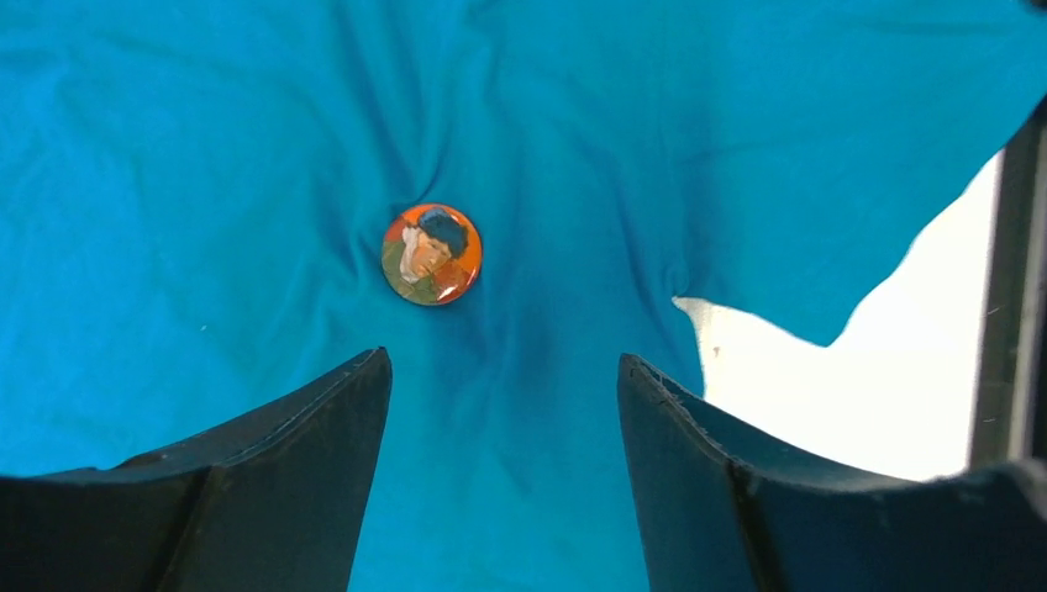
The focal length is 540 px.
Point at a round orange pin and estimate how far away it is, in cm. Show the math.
Pixel: (430, 246)
Opposite edges: (382, 255), (482, 255)
Size in the image = 482 - 382 = 100 px
Physical size ≈ 4.3 cm
Distance from the camera = focal length × physical size / size in the image = 540 × 4.3 / 100 = 23.2 cm
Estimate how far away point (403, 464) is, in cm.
23.7
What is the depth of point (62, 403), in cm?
24.4
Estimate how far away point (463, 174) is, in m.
0.230
